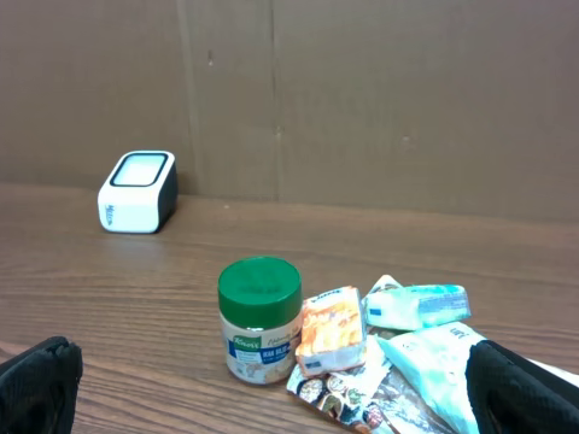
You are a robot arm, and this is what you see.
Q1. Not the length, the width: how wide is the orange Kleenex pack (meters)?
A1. Around 0.046 metres across.

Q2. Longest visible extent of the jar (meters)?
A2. Approximately 0.100 metres.

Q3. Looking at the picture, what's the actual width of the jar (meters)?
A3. The jar: about 0.061 metres.

